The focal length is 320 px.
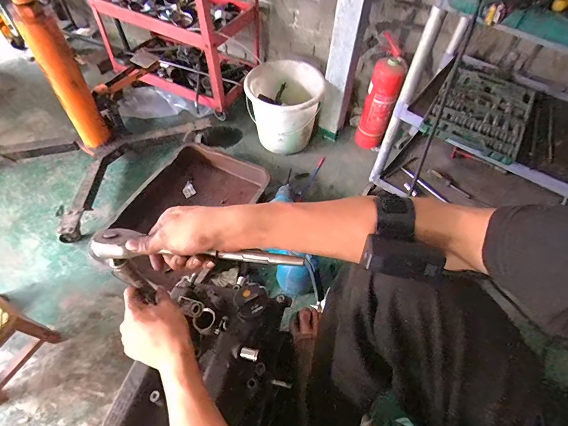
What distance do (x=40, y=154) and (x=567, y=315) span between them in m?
1.809

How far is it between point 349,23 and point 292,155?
23.48 inches

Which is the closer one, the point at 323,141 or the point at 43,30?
the point at 43,30

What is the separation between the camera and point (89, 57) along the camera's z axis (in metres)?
2.212

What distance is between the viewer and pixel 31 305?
106.7 centimetres

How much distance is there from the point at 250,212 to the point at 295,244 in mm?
60

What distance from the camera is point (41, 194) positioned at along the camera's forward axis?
1.379 meters

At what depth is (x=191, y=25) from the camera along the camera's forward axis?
4.615 ft

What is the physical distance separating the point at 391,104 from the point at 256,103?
0.636 meters

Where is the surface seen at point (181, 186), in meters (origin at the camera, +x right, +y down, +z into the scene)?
(-0.442, -0.112, 1.398)

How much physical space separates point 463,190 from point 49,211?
1760mm

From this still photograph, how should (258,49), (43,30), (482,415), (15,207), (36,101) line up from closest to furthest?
(482,415)
(43,30)
(15,207)
(258,49)
(36,101)

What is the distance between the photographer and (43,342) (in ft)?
3.207

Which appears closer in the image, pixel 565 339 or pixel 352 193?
pixel 565 339

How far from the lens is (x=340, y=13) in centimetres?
120.9

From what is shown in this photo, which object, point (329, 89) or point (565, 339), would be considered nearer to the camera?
point (565, 339)

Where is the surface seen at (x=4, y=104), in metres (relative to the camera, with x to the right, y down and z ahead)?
(-1.576, -0.612, 1.823)

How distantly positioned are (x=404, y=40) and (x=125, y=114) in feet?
4.752

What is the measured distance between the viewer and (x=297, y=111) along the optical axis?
137.2 centimetres

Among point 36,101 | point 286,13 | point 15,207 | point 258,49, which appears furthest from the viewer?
point 36,101

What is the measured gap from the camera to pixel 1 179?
1435 millimetres

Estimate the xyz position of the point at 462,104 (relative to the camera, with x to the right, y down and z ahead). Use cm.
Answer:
(63.5, -38.6, 115.0)

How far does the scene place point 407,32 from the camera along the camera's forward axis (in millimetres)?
1440
